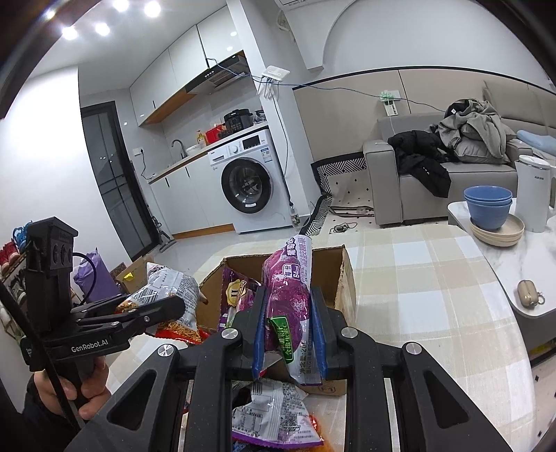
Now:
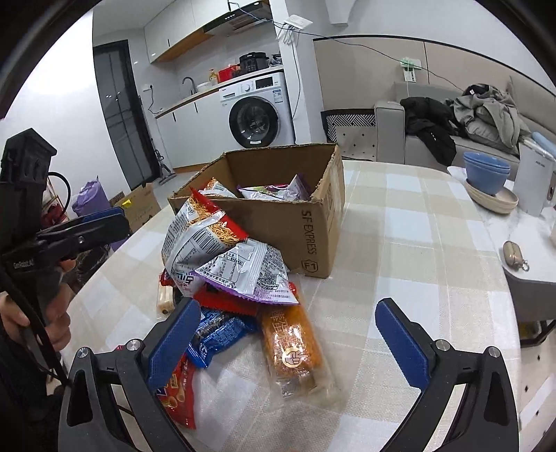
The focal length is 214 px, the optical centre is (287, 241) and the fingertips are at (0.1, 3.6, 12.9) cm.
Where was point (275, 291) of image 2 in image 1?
[298, 432]
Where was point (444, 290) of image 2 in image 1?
[463, 381]
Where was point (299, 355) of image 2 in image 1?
out of view
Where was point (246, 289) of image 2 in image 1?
[270, 437]
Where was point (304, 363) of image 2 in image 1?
out of view
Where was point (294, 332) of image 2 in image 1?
out of view
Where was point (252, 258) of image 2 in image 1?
[270, 409]
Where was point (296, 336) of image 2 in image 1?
out of view
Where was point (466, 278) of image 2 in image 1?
[484, 359]
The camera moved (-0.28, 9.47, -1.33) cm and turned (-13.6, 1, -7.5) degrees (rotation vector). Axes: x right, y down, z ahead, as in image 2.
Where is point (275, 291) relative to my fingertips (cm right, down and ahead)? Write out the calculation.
Same point in image 1: (298, 432)
Lens distortion: too large to triangulate
Depth ≈ 18.9 cm
Right of the camera = (x − centre x) × depth / focal length = (275 − 287) × 18.9 / 214 = -1.1 cm
Down from the camera = (y − centre y) × depth / focal length = (291 − 241) × 18.9 / 214 = 4.4 cm
From the fingertips = (right, down, depth) − fingertips = (-1.1, 4.4, 18.9) − (0.1, 3.6, 12.9) = (-1.2, 0.8, 6.0) cm
Between the fingers? no
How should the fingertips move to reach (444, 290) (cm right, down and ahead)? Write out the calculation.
Same point in image 1: (463, 381)
Lens distortion: too large to triangulate
Depth ≈ 20.1 cm
Right of the camera ≈ 18.9 cm
Down from the camera ≈ 5.9 cm
From the fingertips = (right, down, depth) − fingertips = (18.9, 5.9, 20.1) − (0.1, 3.6, 12.9) = (18.8, 2.3, 7.2) cm
Between the fingers? no
